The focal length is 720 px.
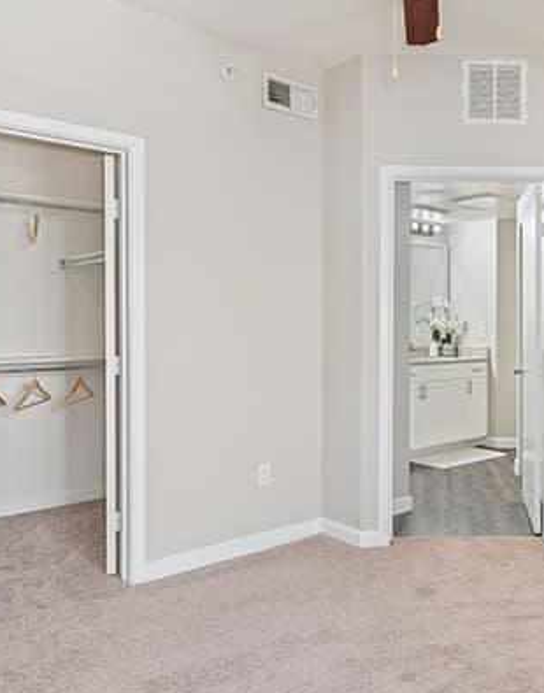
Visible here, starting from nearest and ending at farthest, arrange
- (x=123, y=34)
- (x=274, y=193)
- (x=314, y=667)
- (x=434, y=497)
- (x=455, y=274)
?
(x=314, y=667)
(x=123, y=34)
(x=274, y=193)
(x=434, y=497)
(x=455, y=274)

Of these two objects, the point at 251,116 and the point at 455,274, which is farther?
the point at 455,274

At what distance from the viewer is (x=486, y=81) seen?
12.9 ft

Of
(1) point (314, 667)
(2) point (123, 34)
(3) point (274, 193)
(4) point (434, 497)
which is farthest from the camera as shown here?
(4) point (434, 497)

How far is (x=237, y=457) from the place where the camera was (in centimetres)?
380

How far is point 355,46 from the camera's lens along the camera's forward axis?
3.74 metres

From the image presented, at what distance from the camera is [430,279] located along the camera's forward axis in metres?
7.69

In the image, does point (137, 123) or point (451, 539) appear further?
point (451, 539)

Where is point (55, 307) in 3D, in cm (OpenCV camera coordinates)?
(-147, -26, 478)

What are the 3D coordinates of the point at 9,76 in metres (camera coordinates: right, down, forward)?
(-1.08, -1.12, 2.88)

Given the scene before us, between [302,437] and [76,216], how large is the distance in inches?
86.6

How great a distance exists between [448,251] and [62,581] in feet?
18.7

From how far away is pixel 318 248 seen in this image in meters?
4.13

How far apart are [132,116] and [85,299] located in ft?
6.24

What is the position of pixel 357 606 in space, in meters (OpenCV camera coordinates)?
(0.37, 1.14, 3.19)

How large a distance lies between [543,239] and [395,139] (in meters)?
1.01

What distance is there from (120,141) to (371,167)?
1418 millimetres

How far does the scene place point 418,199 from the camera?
7.07 meters

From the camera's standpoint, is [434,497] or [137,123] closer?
[137,123]

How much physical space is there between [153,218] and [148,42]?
83cm

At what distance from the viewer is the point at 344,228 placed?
13.2 feet

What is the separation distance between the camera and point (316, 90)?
407 cm

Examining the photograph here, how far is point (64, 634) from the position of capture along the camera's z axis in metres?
2.87
